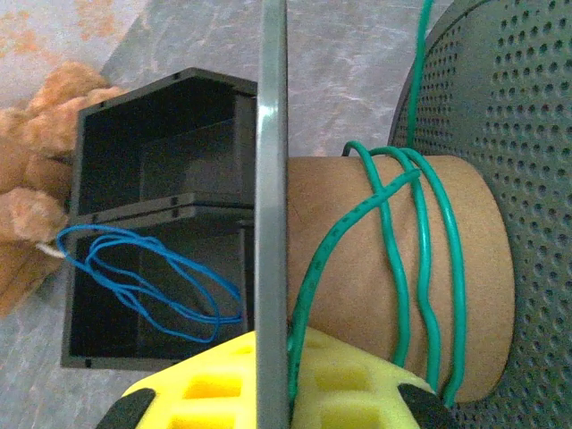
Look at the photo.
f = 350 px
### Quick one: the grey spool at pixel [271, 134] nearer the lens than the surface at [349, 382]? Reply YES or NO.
YES

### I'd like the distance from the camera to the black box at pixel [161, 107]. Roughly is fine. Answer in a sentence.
The depth is 13 inches.

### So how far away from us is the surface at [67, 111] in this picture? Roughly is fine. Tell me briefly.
Approximately 15 inches.

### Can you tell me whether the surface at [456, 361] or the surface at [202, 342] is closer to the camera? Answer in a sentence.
Pretty sure it's the surface at [456, 361].

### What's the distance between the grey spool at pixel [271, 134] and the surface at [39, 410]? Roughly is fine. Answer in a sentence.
I'd say 20 inches.

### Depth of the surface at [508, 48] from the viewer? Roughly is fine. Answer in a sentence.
The depth is 4 inches.

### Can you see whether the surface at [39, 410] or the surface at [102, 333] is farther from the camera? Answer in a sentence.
The surface at [39, 410] sits farther back.

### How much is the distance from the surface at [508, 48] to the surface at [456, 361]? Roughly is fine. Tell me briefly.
Close to 3 inches.

